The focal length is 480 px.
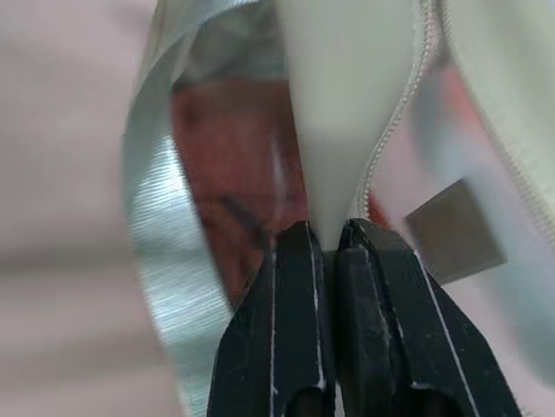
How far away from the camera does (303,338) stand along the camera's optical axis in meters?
0.063

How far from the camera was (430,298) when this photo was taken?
67 millimetres

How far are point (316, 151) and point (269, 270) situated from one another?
2.6 centimetres

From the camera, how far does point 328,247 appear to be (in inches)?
3.41

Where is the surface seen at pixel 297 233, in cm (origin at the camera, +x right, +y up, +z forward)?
(0.4, -0.4, 8.2)

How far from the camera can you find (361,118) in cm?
9.1

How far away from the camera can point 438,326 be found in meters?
0.064

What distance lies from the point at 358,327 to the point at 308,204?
3.0cm

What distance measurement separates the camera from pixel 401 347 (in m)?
0.061

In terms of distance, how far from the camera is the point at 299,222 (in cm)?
8.6

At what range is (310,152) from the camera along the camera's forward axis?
0.089m

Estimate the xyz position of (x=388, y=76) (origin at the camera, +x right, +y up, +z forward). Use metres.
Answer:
(0.022, 0.027, 0.094)

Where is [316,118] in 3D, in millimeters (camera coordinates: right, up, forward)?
(7, 17, 90)

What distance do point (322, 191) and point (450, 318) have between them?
1.29 inches

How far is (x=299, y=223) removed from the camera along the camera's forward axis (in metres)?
0.085
